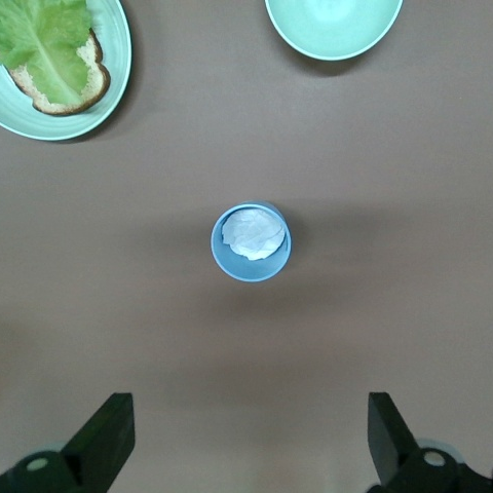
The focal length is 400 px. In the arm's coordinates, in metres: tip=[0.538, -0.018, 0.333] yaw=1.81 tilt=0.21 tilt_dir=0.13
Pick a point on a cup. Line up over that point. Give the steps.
Cup: pixel (252, 243)
Where the gripper would land: (273, 231)
Gap right in the image ≈ -0.024 m
Gap up in the image ≈ -0.014 m
Image right, in the arm's axes = (cos(yaw), sin(yaw)) = (cos(1.81), sin(1.81)) = (-0.237, 0.972)
Image up, in the arm's axes = (-sin(yaw), cos(yaw)) = (-0.972, -0.237)
Move = gap right × image right + gap up × image up = -0.024 × (-0.237, 0.972) + (-0.014) × (-0.972, -0.237) = (0.019, -0.020) m
Target = tip + move = (0.538, -0.018) + (0.019, -0.020) = (0.557, -0.038) m
Length of the move = √(0.019² + (-0.020)²) = 0.028 m
Lined up before the move (within 0.02 m)? 0.028 ≥ 0.02, so no
